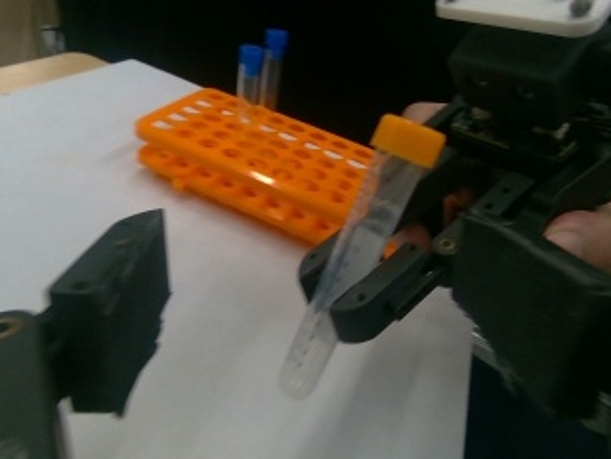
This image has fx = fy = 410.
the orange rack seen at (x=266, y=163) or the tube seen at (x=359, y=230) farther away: the orange rack
